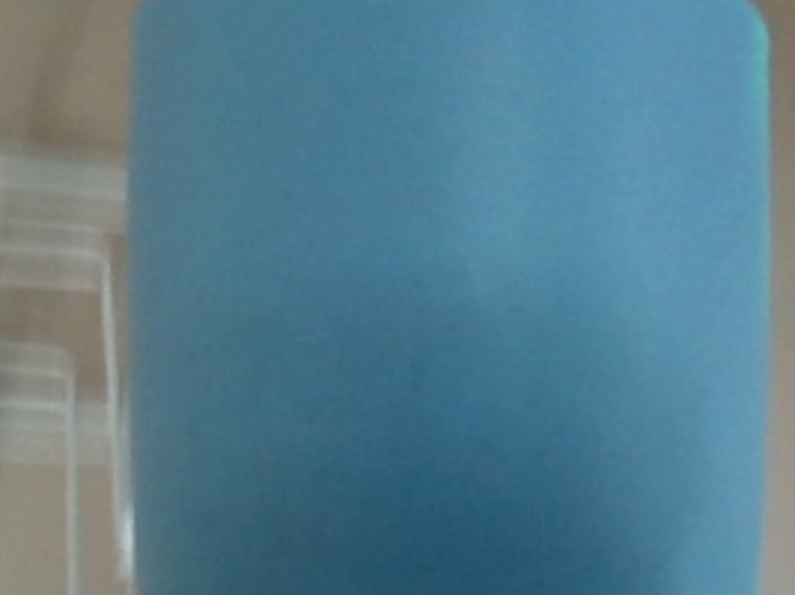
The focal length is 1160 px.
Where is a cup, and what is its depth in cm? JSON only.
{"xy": [448, 403], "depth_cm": 9.8}
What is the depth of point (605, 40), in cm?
10.4
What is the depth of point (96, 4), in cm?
39.7
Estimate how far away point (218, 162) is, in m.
0.103
